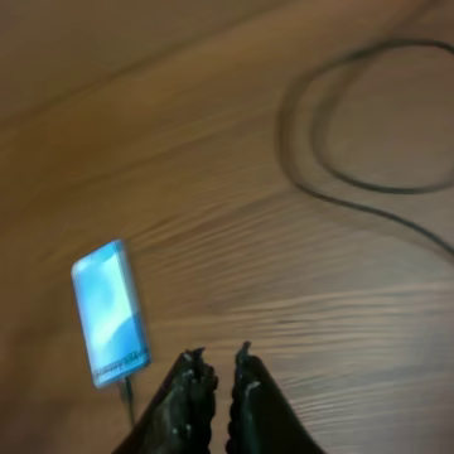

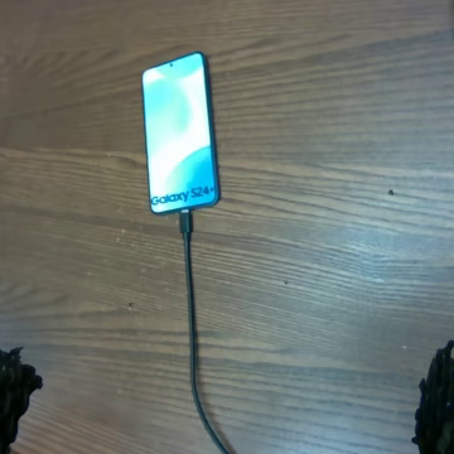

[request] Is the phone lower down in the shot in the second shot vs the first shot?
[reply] no
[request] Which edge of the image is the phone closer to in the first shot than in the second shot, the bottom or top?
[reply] bottom
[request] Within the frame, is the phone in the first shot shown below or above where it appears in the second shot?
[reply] below
